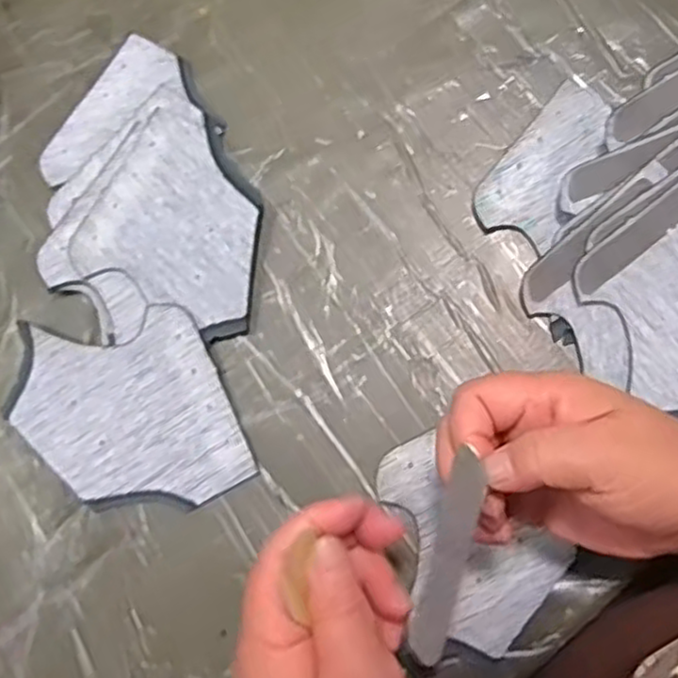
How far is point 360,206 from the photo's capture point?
1.385 ft

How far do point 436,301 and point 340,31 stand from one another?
18.5cm

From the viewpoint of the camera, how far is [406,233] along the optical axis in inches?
16.32

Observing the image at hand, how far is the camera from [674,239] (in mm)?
359

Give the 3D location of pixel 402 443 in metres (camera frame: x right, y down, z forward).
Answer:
(0.037, 0.053, 0.395)

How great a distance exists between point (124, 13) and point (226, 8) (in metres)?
0.066

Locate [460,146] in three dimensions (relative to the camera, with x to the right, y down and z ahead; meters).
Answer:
(0.075, -0.119, 0.415)

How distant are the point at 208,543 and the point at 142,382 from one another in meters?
0.094

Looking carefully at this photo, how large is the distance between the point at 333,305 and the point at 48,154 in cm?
20.1

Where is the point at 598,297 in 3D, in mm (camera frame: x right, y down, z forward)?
(143, -24, 374)

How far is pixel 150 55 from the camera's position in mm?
454

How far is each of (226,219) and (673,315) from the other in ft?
0.843

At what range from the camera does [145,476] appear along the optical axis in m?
0.419

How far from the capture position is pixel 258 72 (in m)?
0.445

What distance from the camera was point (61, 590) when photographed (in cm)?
41.9

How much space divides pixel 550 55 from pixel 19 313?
1.145 ft

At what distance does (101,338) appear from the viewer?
43.4 centimetres

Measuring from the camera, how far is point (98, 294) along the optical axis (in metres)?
0.436
